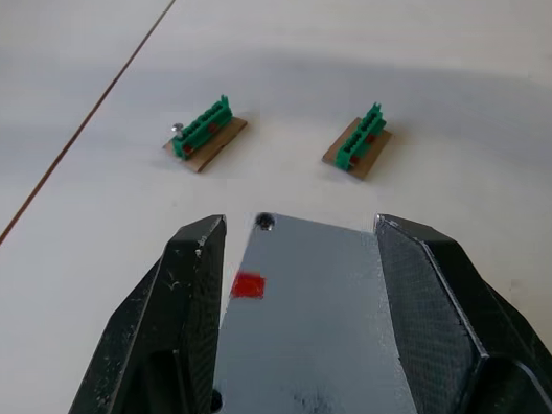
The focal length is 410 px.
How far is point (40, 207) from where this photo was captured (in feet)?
0.76

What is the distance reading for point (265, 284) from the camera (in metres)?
0.15

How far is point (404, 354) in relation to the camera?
0.08 m

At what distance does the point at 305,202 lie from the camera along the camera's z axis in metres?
0.23

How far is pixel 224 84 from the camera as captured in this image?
29.2cm

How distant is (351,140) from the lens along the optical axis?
24.1 cm

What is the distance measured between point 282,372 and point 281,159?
0.15m

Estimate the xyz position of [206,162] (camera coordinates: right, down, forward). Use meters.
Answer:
(-0.042, -0.027, 0.248)

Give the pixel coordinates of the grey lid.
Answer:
(307, 320)

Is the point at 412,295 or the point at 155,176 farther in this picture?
the point at 155,176

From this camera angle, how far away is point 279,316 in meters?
0.14

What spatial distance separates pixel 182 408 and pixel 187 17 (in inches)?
13.66

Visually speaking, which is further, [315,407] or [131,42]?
[131,42]

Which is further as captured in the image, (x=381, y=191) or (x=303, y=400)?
(x=381, y=191)

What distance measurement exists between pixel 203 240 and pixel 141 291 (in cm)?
1.5

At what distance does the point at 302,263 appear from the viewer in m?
0.15

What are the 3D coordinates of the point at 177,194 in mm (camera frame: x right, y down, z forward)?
(-57, -7, 236)
